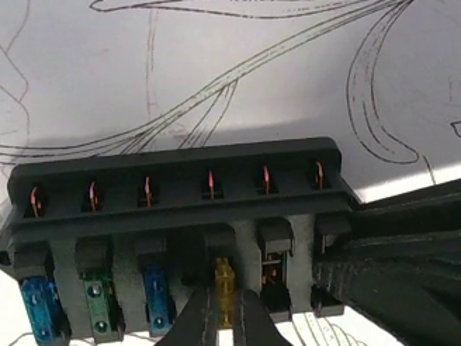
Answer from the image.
[request] From fingertips to the yellow fuse, what's the distance? Round it.
[reply] 1 cm
